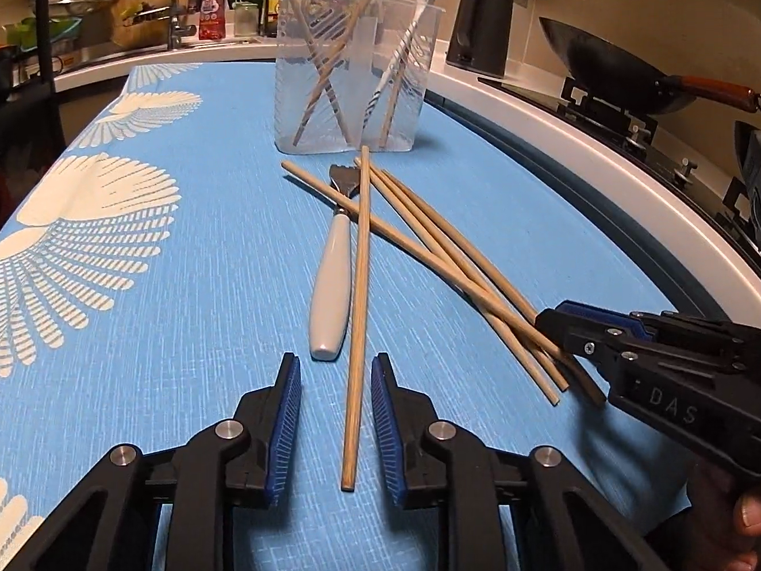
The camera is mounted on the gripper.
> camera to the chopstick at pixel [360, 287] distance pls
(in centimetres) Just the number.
17.0
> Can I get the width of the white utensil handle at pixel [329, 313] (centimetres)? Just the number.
1.7
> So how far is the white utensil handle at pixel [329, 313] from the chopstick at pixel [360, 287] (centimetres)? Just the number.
2.7
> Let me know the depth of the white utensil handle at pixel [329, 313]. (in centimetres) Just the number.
15.1
